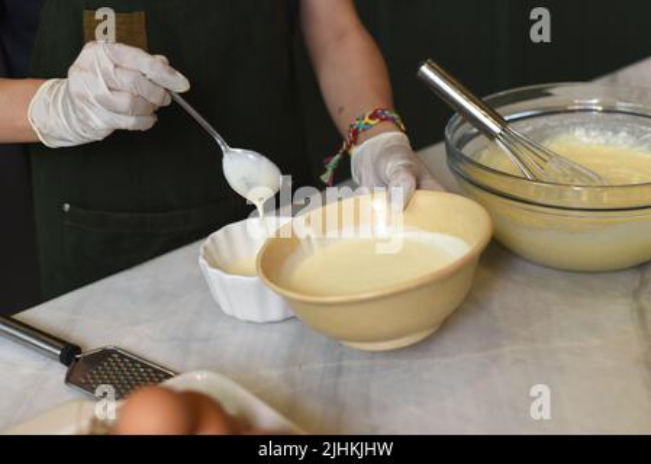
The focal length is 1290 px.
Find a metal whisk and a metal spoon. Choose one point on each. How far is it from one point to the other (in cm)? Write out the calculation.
Metal whisk: pixel (506, 134), depth ≈ 116.0 cm
Metal spoon: pixel (241, 164), depth ≈ 122.9 cm
Gap across the image ≈ 24.3 cm
Depth gap = 122.9 − 116.0 = 6.9 cm
Straight-line distance = √(gap across the image² + depth gap²) = √(24.3² + 6.9²) = 25.3 cm
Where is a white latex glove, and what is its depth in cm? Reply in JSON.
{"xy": [103, 94], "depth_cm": 121.6}
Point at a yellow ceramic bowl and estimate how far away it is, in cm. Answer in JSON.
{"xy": [390, 302], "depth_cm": 98.5}
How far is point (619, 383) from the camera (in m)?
1.018
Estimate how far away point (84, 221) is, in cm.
140.5
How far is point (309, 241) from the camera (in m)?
1.097
